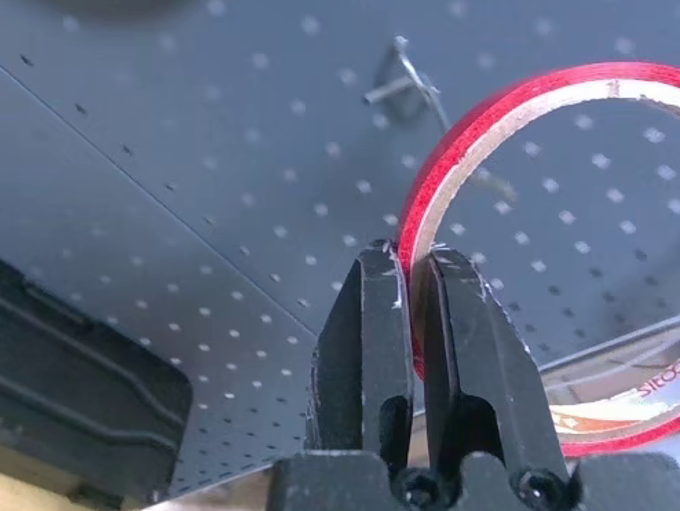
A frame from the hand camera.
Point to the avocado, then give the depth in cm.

no avocado visible

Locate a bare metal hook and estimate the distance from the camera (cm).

(413, 79), 22.1 cm

